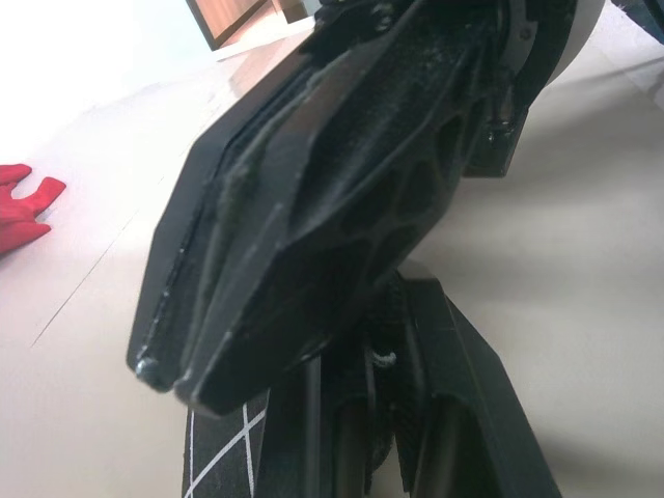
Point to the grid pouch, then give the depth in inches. (x=221, y=458), 3 inches
